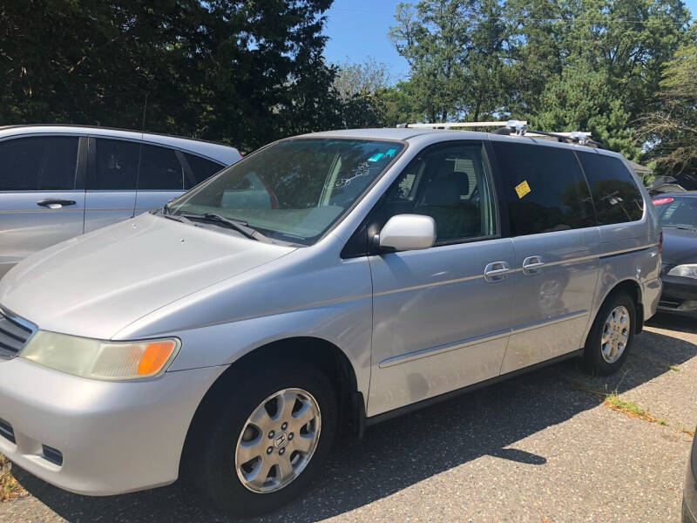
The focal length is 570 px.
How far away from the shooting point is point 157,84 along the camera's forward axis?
495 inches

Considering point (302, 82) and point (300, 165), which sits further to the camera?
point (302, 82)

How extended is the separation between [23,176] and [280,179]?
99.2 inches

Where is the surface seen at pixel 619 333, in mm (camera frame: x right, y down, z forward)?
(2227, 590, 4645)

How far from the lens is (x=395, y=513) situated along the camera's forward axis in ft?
8.71

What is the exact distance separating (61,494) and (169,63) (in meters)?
11.1

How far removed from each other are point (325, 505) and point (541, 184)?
8.15 feet

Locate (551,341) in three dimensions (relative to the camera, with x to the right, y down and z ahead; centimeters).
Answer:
(139, 55, 387)

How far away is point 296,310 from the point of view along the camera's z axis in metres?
2.48

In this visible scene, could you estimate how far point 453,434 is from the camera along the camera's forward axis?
350cm

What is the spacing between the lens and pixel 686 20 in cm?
4212

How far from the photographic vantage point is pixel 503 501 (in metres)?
2.83

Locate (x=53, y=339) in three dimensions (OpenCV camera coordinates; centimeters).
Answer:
(-114, 30, 219)

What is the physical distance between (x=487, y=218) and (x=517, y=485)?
1.51 meters

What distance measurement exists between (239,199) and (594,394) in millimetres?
3031

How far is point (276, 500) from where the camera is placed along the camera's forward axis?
102 inches

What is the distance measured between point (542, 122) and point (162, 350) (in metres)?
34.6

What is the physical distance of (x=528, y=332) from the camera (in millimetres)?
3621

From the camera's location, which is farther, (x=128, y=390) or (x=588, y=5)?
(x=588, y=5)

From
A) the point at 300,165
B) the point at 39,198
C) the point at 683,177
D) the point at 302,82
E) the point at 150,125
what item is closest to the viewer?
the point at 300,165

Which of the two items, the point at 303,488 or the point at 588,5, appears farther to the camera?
the point at 588,5

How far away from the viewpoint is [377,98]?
74.0 feet

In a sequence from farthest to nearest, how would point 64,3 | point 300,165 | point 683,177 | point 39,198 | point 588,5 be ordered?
point 588,5, point 683,177, point 64,3, point 39,198, point 300,165
